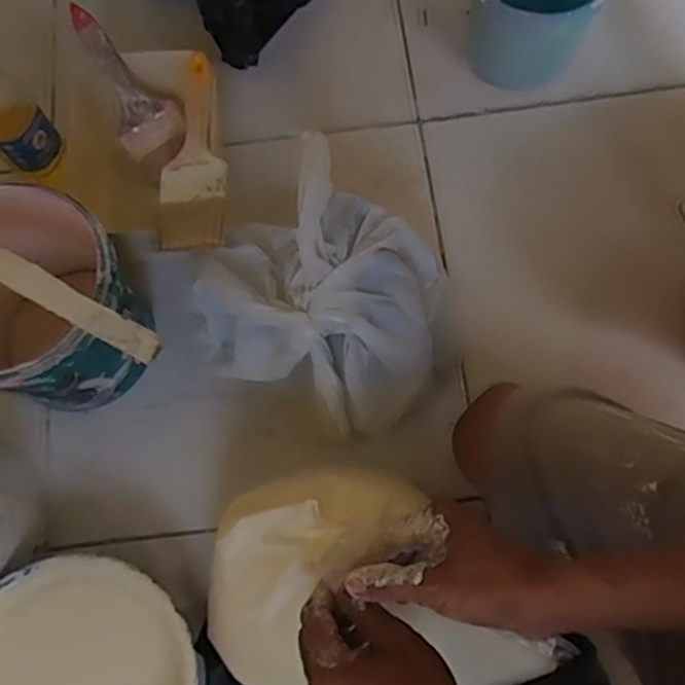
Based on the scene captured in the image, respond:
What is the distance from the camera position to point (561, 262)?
26.54 inches

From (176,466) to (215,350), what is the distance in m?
0.115

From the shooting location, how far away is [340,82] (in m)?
0.744

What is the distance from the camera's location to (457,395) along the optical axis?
2.063 ft

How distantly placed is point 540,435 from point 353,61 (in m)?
0.483

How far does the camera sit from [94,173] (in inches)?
26.74

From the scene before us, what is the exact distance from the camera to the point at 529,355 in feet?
2.156

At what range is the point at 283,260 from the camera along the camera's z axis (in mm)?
592

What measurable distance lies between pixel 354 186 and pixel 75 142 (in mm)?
282

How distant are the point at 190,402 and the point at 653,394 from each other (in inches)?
17.25

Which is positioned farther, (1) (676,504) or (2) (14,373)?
(2) (14,373)

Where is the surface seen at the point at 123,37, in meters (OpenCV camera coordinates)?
(-0.265, -0.370, 0.811)

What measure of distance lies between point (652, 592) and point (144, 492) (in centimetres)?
44.7

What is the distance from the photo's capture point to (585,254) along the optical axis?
2.205 feet

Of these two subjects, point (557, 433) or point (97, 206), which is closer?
point (557, 433)

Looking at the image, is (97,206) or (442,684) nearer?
(442,684)

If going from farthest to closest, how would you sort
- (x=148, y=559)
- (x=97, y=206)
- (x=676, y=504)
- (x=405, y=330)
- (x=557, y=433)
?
(x=97, y=206)
(x=148, y=559)
(x=405, y=330)
(x=557, y=433)
(x=676, y=504)

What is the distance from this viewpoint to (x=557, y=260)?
675mm

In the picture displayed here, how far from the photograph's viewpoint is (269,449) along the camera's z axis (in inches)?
24.52

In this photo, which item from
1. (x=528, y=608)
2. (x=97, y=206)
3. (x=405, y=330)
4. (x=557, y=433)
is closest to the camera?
(x=528, y=608)

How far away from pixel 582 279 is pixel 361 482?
313 mm

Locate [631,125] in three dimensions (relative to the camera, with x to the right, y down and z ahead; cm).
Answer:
(28.8, -21.6, 66.6)

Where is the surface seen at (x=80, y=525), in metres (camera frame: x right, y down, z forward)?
(-0.242, 0.169, 0.618)
